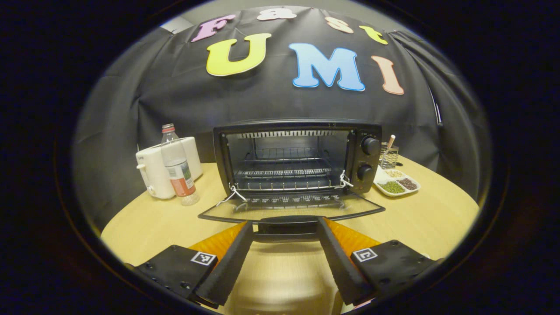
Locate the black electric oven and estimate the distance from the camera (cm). 297,127, 24.6cm
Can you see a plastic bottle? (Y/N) Y
